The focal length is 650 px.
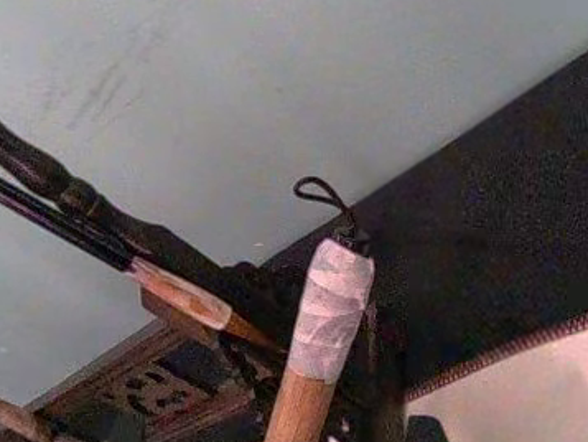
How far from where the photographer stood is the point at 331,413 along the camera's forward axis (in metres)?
0.246

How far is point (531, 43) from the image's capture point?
1.072 feet

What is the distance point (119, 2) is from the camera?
12.95 inches

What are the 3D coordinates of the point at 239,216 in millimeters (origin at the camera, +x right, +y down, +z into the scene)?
(-36, -3, 427)

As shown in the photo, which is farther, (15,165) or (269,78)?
(269,78)

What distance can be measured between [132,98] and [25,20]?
2.75 inches

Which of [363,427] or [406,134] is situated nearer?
[363,427]

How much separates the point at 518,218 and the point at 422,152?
98 mm

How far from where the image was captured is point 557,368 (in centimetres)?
23.2

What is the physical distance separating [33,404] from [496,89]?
0.924 feet

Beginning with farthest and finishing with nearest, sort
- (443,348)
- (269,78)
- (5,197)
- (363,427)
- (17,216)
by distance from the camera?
(17,216) → (269,78) → (443,348) → (363,427) → (5,197)

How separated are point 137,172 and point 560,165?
24.5 cm

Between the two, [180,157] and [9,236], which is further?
[9,236]

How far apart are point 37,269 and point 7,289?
0.044 m

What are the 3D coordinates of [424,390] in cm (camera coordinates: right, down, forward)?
(5.3, 7.0, 27.2)

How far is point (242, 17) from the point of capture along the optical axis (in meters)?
0.330

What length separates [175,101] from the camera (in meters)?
0.368

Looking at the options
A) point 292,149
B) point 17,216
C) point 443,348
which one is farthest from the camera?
point 17,216

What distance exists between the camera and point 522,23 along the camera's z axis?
32.1cm

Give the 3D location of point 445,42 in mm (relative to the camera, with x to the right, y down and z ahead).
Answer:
(75, -89, 331)

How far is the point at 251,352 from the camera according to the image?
227mm

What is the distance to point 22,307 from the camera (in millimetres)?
523

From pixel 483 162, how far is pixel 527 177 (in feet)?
0.107
